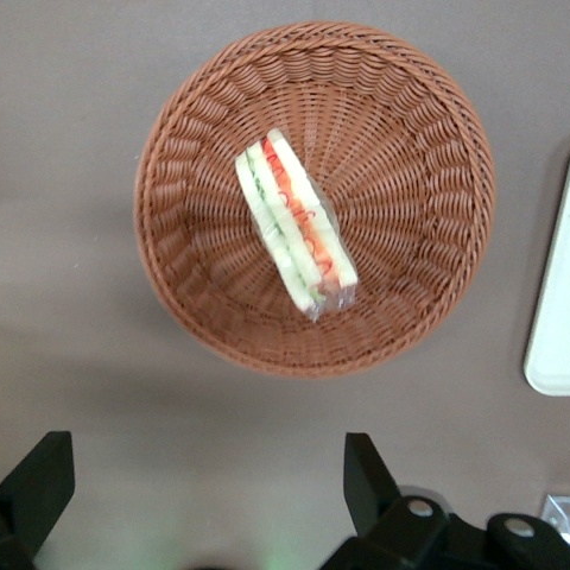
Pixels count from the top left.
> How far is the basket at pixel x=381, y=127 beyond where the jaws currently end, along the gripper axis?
Approx. 25.1 cm.
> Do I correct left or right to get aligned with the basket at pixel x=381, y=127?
Right.
